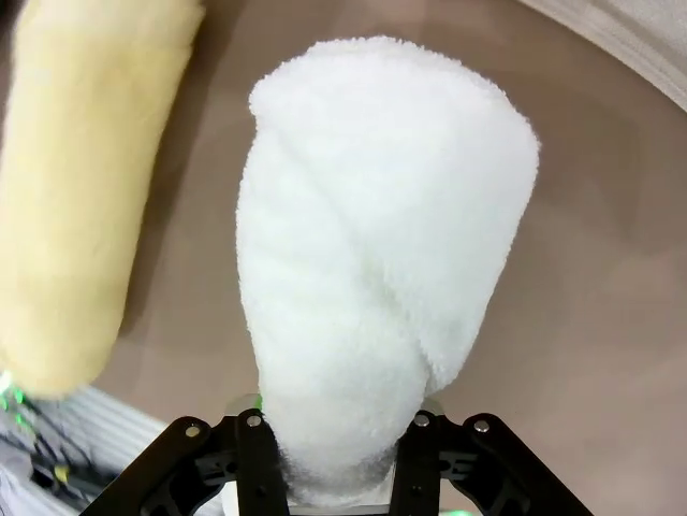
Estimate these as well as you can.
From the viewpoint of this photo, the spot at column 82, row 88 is 10.3cm away.
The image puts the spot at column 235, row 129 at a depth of 16.8cm.
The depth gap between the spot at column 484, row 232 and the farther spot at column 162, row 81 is 4.2cm.
